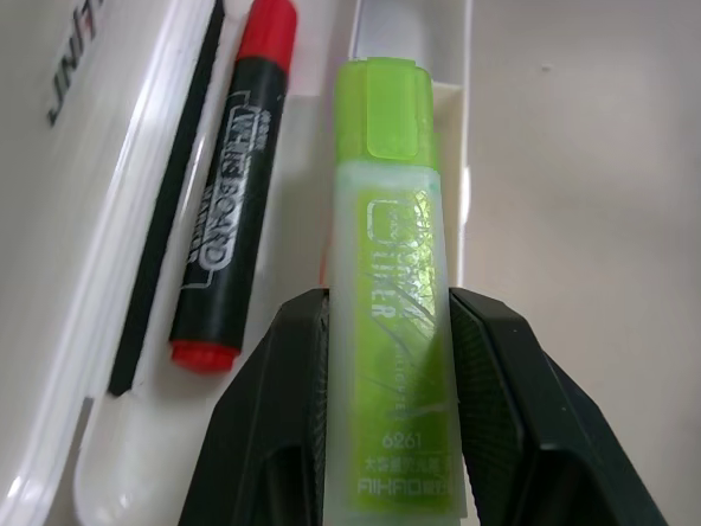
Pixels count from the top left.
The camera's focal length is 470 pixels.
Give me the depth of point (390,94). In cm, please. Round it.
11 cm, roughly.

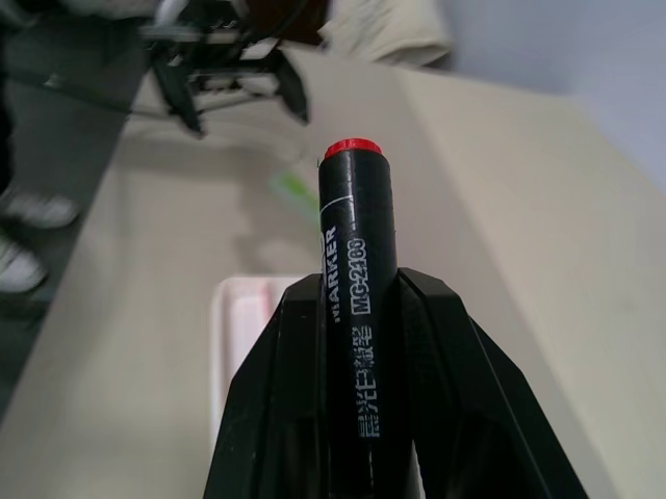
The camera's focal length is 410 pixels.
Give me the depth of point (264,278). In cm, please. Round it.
32 cm, roughly.

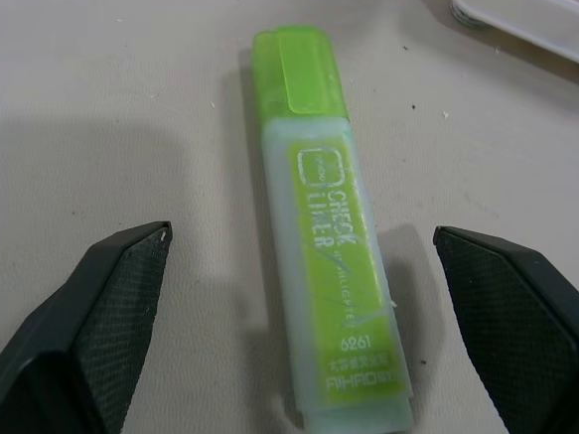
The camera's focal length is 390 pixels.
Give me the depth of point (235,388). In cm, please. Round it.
9 cm, roughly.

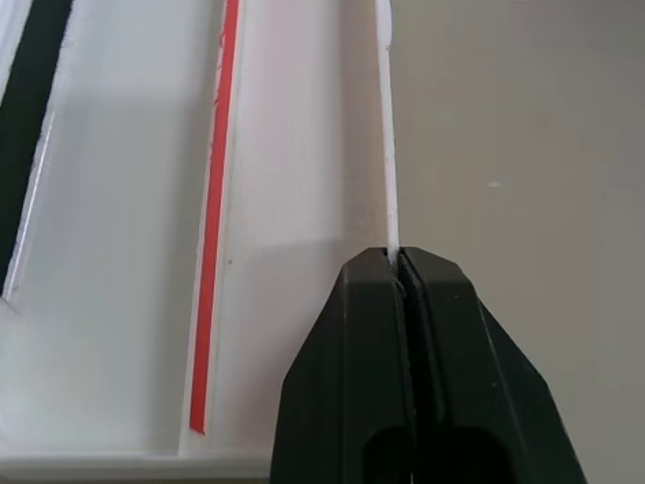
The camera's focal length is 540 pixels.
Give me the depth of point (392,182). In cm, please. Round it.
11 cm, roughly.

